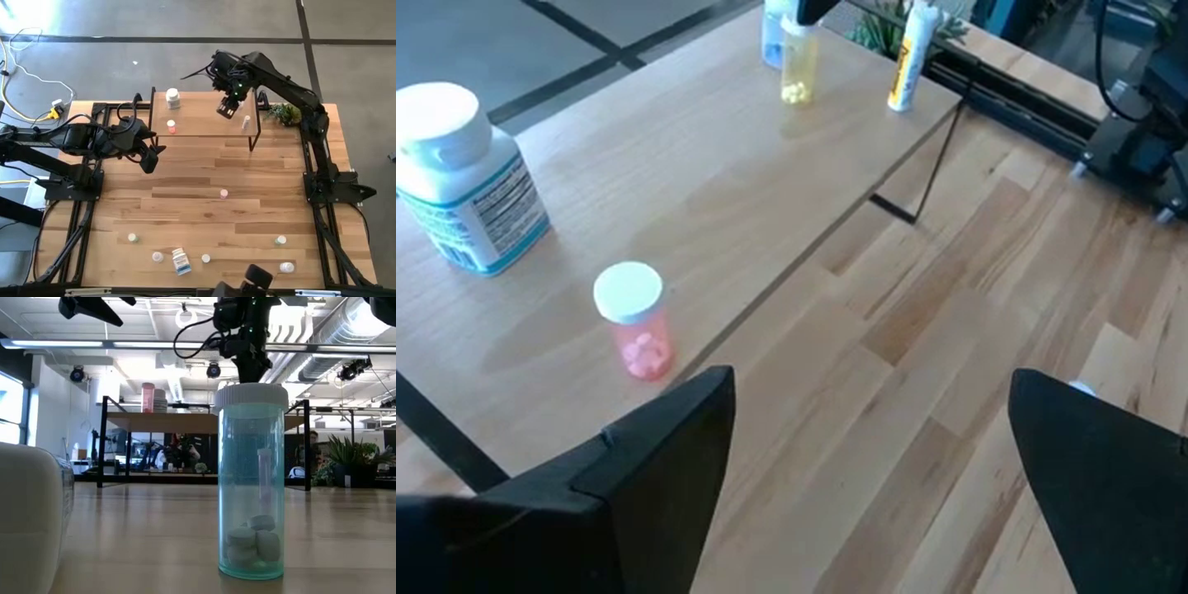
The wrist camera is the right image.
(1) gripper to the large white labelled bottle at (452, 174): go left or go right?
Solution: left
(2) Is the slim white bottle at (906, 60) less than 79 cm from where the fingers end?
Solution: yes
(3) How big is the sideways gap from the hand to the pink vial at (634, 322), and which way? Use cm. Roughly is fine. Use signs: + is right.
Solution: -9
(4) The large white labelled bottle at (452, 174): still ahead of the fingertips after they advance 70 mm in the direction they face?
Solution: yes
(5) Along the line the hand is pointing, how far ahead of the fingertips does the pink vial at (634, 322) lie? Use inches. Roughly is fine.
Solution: 4
